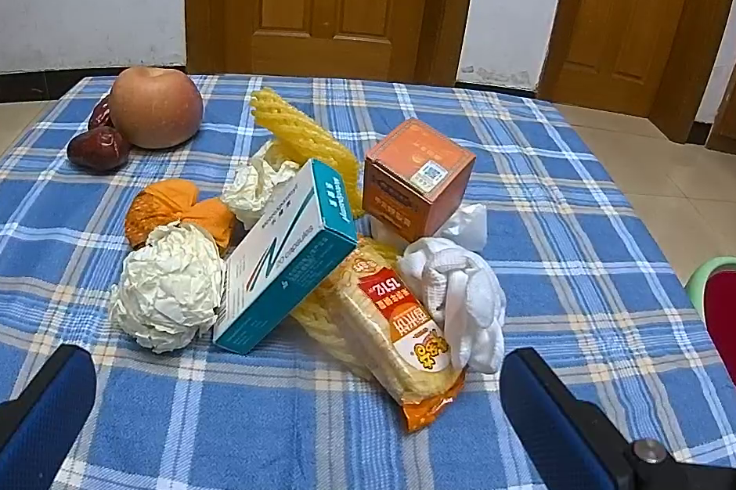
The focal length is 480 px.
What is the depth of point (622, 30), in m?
1.685
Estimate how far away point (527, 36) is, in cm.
154.1
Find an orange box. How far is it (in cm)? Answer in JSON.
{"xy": [417, 171], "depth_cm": 23.4}
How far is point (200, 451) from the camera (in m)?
0.184
